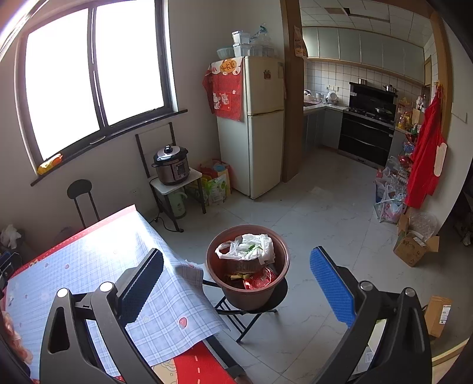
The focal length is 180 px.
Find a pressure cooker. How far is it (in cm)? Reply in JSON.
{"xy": [171, 165], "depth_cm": 128.4}
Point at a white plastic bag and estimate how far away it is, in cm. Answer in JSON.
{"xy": [247, 247], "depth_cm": 56.9}
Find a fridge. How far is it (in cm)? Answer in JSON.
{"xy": [257, 126], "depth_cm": 144.4}
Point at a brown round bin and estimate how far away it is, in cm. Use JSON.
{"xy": [248, 292], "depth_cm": 43.5}
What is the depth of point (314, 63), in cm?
256.6
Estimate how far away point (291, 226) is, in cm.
154.8
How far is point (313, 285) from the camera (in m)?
1.067
